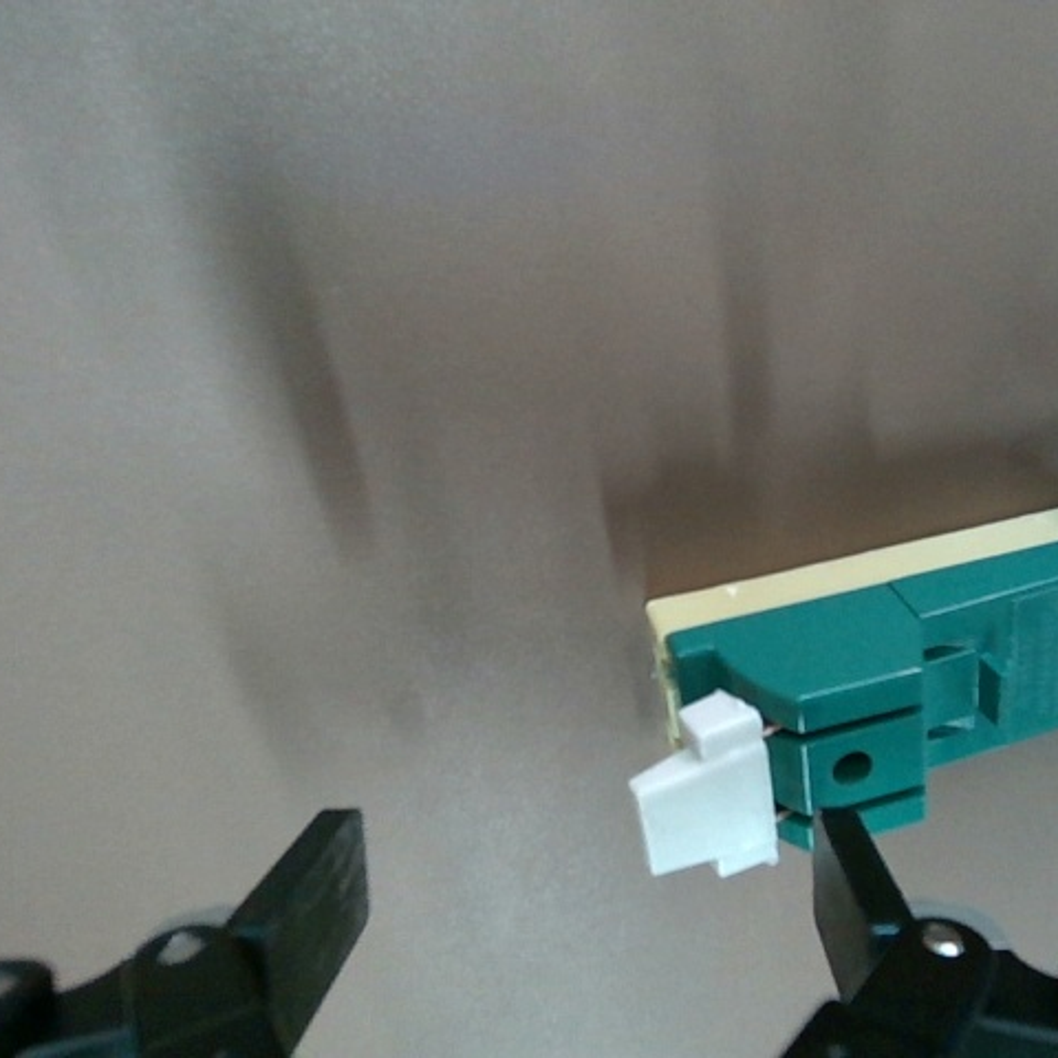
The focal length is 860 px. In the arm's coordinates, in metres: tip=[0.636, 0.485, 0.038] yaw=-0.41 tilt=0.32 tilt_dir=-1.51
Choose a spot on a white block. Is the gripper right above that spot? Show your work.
White block: pixel (706, 805)
Going straight down, the gripper lands at: (568, 705)
Error right in the picture ≈ 0.022 m
Error up in the picture ≈ 0.006 m (measured parallel to the ground, though from here the point appears below the landing spot)
Picture right, in the arm's axes = (cos(yaw), sin(yaw)) = (cos(-0.41), sin(-0.41)) = (0.917, -0.399)
Picture up, in the arm's axes = (-sin(yaw), cos(yaw)) = (0.399, 0.917)
Move = error right × picture right + error up × picture up = 0.022 × (0.917, -0.399) + 0.006 × (0.399, 0.917) = (0.023, -0.003) m
Goal = tip + move = (0.636, 0.485) + (0.023, -0.003) = (0.659, 0.482) m
Distance to move = √(0.023² + (-0.003)²) = 0.023 m
Lined up (within 0.02 m)? 0.023 ≥ 0.02, so no
